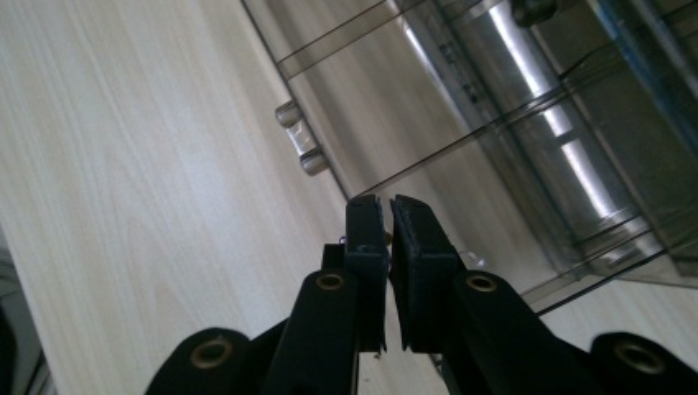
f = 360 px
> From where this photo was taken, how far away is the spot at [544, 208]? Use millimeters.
About 195 millimeters.
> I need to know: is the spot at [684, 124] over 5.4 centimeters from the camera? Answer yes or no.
Yes.
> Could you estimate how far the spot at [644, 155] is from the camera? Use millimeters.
Approximately 116 millimeters.
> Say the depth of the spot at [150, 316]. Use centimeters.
Somewhere near 19.3 centimeters.
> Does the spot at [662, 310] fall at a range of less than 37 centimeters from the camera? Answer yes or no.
Yes.
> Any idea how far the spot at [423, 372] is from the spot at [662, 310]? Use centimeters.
That's roughly 13.2 centimeters.
